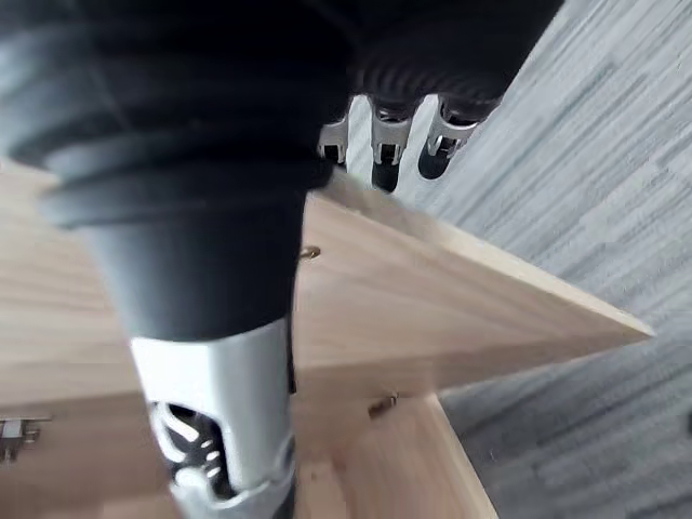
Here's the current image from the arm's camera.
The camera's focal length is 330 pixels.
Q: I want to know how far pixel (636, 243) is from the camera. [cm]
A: 54.4
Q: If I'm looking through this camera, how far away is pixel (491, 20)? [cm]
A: 6.3
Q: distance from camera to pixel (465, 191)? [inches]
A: 32.4
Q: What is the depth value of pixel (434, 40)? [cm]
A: 6.6
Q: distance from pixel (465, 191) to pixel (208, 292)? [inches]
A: 34.0
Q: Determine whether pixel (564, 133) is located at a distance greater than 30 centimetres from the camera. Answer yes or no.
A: yes
